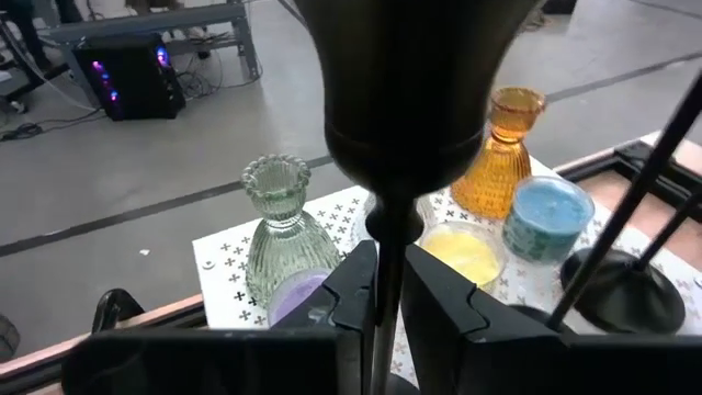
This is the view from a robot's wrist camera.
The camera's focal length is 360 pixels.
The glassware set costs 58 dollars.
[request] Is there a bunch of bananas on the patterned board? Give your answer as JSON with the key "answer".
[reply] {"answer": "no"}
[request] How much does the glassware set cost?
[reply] The glassware set costs 58 dollars.
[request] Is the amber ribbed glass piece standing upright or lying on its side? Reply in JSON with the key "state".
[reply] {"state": "upright"}
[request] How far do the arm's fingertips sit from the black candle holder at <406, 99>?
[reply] 6.0 centimetres
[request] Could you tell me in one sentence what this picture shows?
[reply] A robot gripper holds a glossy black stemmed object above a white board patterned with small dark crosses, where clear and amber ribbed glass pieces, small round containers in purple, yellow and blue, and a black round-based object are set out.
